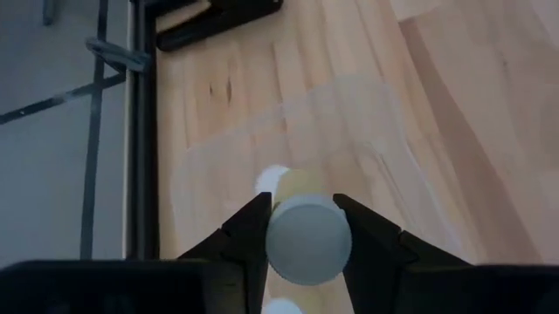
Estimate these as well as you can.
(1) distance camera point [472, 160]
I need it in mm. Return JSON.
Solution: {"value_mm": 200}
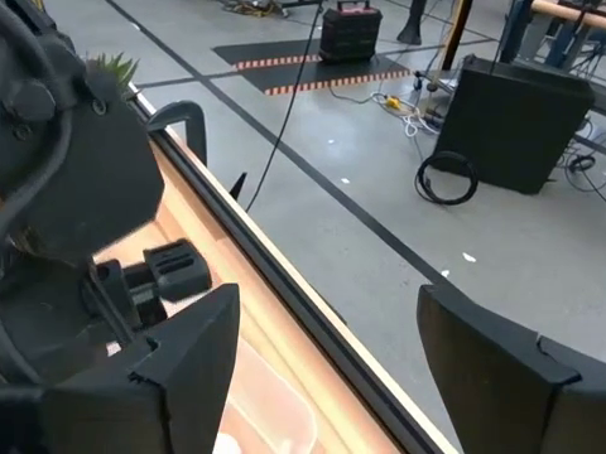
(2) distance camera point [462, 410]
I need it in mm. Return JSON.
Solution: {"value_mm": 85}
